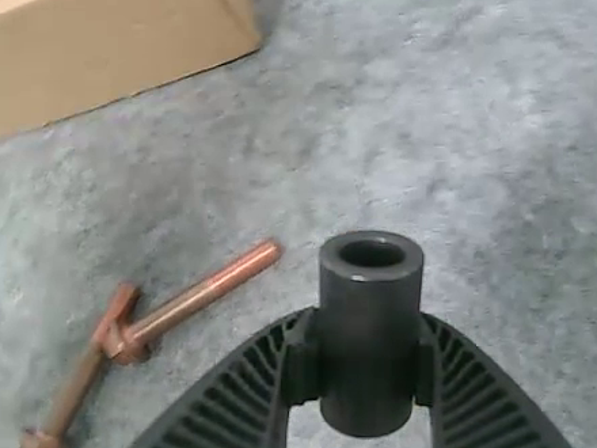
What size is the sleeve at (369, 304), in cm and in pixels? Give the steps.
True size: about 4.1 cm
Opposite edges: (364, 436), (372, 232)
Size in the image = sqrt((372 - 364)^2 + (436 - 232)^2) = 204 px
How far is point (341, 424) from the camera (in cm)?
12.5
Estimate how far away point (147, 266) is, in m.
0.26
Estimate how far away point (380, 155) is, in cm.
25.0
